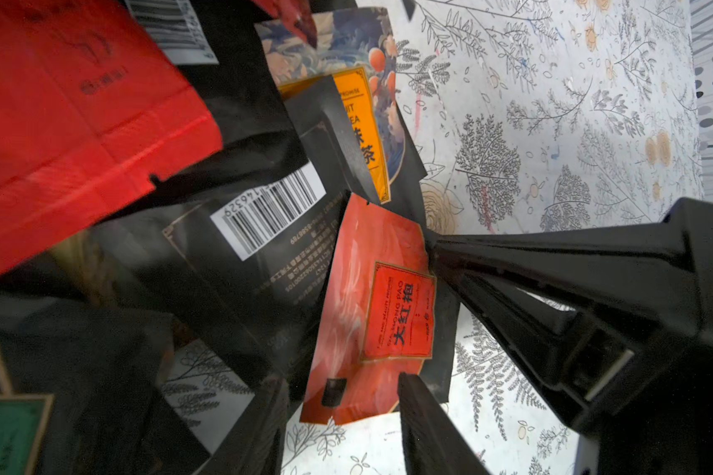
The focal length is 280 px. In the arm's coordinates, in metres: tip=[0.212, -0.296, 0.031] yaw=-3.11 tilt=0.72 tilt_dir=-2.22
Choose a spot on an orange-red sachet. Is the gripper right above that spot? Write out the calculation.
Orange-red sachet: pixel (371, 318)
Spot straight below the gripper: (324, 376)
Offset right in the image ≈ 0.020 m
Offset up in the image ≈ 0.018 m
Image right, in the arm's axes = (cos(yaw), sin(yaw)) = (cos(-3.11), sin(-3.11)) = (-1.000, -0.032)
Image up, in the arm's axes = (-sin(yaw), cos(yaw)) = (0.032, -1.000)
Move = offset right × image right + offset up × image up = 0.020 × (-1.000, -0.032) + 0.018 × (0.032, -1.000) = (-0.019, -0.019) m
New position = tip + move = (0.212, -0.296) + (-0.019, -0.019) = (0.193, -0.315) m
Distance to move = √((-0.019)² + (-0.019)²) = 0.027 m
Lined up (within 0.02 m)? 0.027 ≥ 0.02, so no
